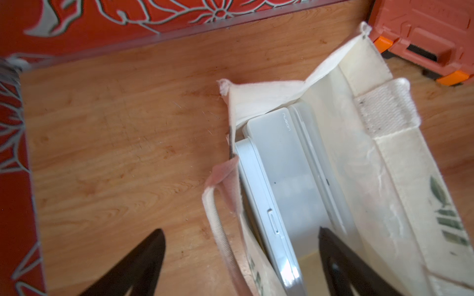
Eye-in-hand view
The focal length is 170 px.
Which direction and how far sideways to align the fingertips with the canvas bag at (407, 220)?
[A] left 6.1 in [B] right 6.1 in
[B]
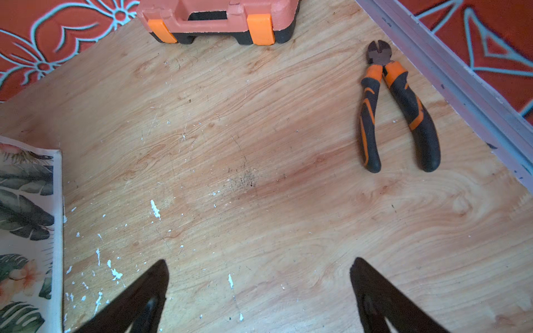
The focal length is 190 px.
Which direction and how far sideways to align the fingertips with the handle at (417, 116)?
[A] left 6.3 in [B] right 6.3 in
[B]
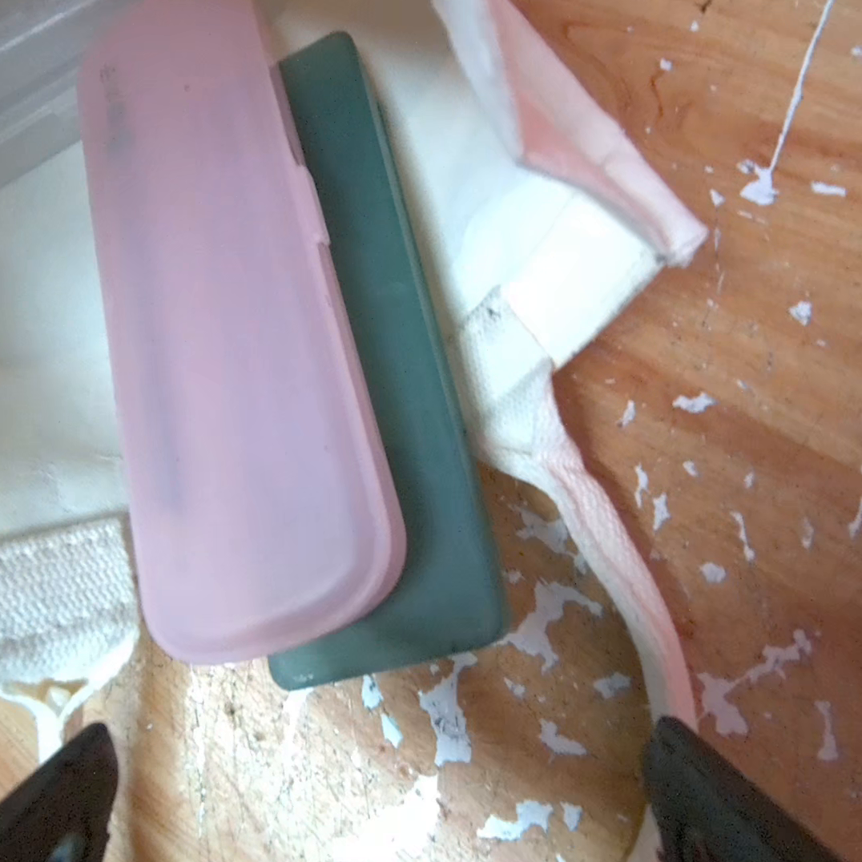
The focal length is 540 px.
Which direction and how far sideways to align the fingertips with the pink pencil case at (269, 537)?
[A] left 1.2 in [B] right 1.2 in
[A]
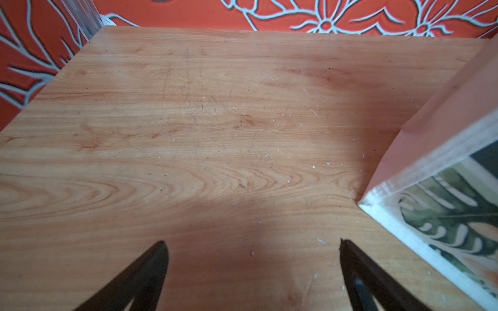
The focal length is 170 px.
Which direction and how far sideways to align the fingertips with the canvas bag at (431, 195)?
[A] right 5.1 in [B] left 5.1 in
[A]
